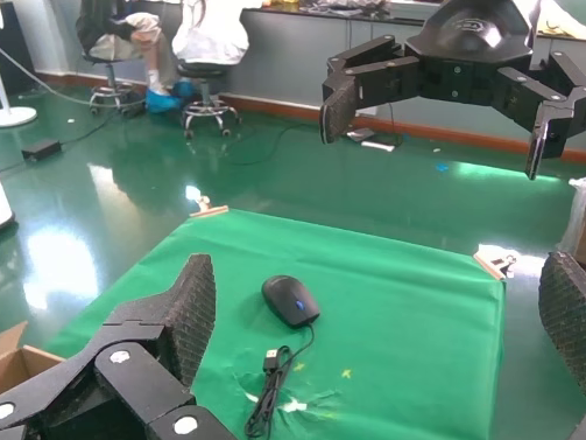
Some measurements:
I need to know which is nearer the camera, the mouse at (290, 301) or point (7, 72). mouse at (290, 301)
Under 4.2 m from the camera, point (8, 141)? yes
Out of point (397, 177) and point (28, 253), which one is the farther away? point (397, 177)
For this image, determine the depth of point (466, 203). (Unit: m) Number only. 2.56
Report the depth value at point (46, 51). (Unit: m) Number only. 4.39
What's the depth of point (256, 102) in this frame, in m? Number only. 3.81
